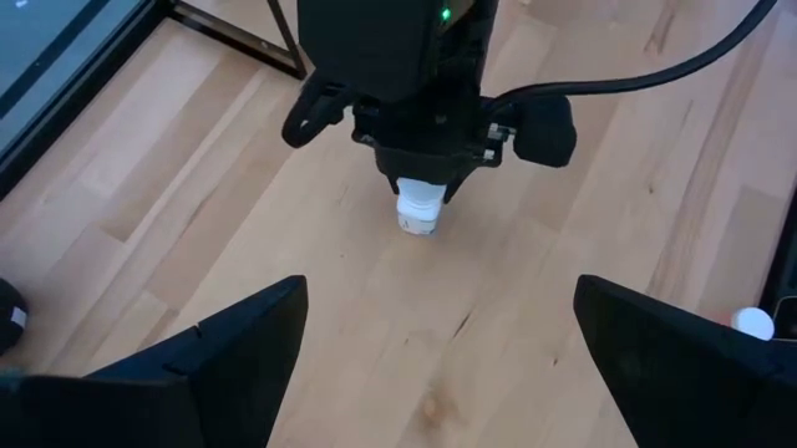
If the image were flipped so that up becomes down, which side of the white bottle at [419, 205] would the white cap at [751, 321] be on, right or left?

right

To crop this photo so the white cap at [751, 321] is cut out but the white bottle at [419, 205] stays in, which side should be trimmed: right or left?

right

